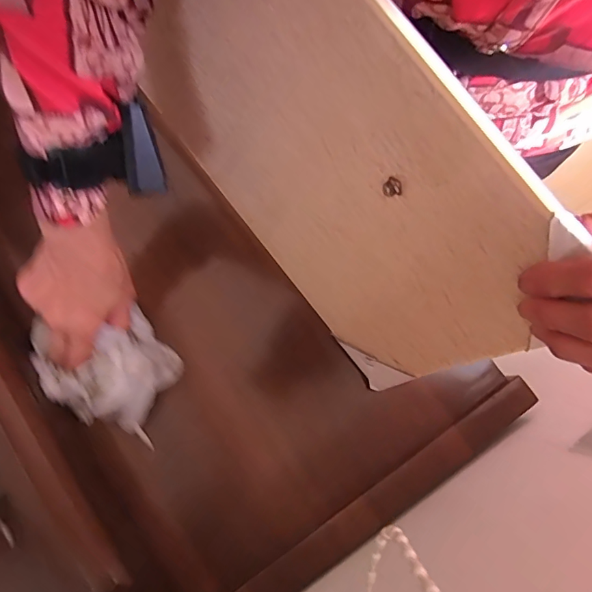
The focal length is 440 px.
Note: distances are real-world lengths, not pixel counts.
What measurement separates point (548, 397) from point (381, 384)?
0.166 m

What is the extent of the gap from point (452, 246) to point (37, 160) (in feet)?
0.930

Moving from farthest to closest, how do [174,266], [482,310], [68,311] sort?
[174,266]
[68,311]
[482,310]

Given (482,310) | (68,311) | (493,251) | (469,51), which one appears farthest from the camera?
(68,311)

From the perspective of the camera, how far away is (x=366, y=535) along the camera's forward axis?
1.338ft

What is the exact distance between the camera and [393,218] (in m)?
0.290

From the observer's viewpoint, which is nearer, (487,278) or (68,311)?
(487,278)

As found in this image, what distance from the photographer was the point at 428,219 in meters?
0.269

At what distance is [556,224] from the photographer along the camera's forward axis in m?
0.213

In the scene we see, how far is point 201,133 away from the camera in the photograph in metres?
0.421

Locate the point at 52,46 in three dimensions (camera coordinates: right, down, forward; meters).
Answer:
(-0.147, -0.151, 0.264)

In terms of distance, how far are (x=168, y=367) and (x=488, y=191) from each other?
0.325 meters

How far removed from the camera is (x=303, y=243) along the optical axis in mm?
380

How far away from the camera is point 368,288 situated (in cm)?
35.2

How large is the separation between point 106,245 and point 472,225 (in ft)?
0.933

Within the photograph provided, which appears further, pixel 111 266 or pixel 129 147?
pixel 111 266

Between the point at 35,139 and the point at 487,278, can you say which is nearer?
the point at 487,278

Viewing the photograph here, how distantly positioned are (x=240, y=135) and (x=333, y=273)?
0.138 metres

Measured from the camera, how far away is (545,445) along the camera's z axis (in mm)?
401

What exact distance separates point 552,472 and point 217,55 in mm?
441

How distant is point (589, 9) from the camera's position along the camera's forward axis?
20.7cm

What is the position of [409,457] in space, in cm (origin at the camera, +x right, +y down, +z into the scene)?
(11.0, 15.7, 42.3)

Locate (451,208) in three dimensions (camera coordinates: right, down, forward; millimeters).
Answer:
(89, -50, 251)
